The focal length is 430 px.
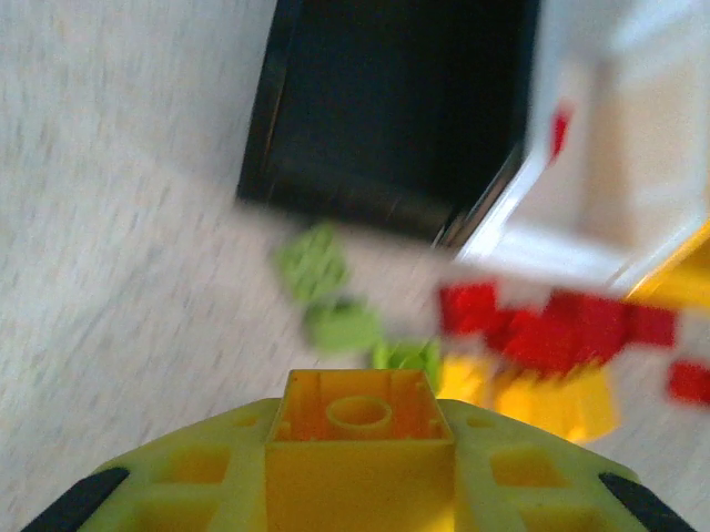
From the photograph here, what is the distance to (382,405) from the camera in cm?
8.5

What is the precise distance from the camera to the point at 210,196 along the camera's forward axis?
225 millimetres

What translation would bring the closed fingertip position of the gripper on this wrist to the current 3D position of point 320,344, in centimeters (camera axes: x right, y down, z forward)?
(-1.8, 0.3, 11.4)

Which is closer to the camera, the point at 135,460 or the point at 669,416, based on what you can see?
the point at 135,460

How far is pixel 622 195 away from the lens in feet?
0.893

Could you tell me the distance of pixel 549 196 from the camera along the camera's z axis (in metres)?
0.292

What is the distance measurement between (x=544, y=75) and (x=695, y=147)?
107 mm

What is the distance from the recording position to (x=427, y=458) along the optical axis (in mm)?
70

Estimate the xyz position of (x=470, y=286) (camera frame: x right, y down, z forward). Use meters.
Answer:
(0.066, 0.012, 0.245)

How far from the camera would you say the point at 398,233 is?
0.223 m

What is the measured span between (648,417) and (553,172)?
0.624 feet

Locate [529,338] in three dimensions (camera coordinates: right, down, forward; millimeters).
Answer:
(99, 41, 244)

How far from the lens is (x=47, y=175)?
20.2 centimetres

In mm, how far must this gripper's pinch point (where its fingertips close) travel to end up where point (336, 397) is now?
12

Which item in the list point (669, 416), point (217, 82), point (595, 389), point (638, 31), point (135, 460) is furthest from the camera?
point (669, 416)

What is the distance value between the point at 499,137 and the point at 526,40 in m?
0.047

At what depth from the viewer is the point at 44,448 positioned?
193 mm

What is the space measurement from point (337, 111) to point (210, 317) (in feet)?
0.442

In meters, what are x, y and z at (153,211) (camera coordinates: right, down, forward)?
(-0.101, -0.027, 0.216)

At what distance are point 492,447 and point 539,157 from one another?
0.162m

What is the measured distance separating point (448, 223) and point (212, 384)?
145 millimetres

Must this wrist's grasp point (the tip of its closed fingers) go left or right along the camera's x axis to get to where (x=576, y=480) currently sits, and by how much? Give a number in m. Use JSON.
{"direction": "right", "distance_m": 0.029}

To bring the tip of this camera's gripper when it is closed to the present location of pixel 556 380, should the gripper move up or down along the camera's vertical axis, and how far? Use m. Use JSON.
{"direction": "down", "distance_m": 0.033}

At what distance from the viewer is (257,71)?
0.782ft

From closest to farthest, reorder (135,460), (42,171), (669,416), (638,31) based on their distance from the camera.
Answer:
(135,460), (42,171), (638,31), (669,416)

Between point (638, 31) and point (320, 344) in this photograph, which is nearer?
point (320, 344)

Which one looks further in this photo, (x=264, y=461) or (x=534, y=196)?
(x=534, y=196)
